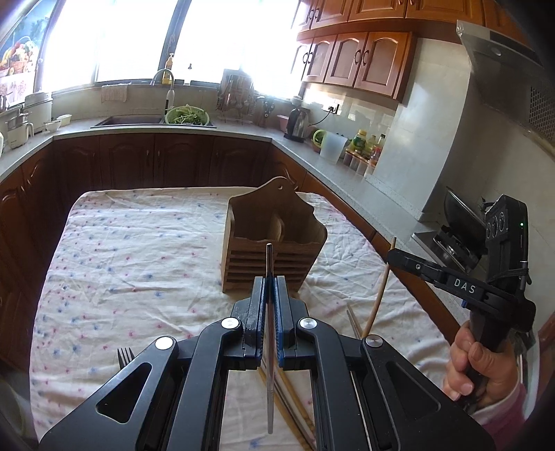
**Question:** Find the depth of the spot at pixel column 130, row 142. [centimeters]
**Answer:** 96

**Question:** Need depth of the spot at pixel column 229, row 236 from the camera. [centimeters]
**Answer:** 28

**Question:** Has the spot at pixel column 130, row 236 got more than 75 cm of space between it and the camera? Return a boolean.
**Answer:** False

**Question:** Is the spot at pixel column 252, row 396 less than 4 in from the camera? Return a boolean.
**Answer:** False

